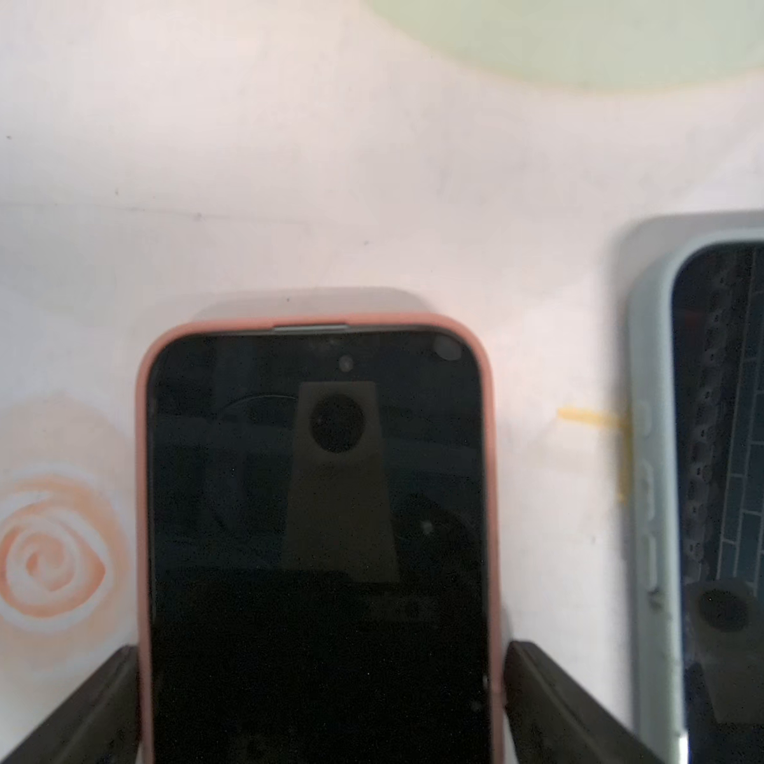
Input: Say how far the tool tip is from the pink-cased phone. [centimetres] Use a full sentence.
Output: The straight-line distance between the gripper tips and the pink-cased phone is 4 cm.
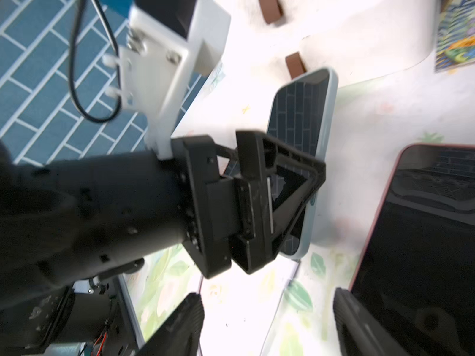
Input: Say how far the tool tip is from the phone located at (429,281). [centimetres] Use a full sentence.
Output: The straight-line distance between the gripper tips and the phone located at (429,281) is 12 cm.
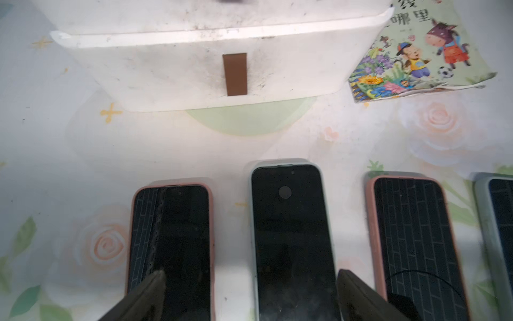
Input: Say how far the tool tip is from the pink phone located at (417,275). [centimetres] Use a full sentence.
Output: The straight-line distance between the gripper tips and the pink phone located at (417,275) is 17 cm.
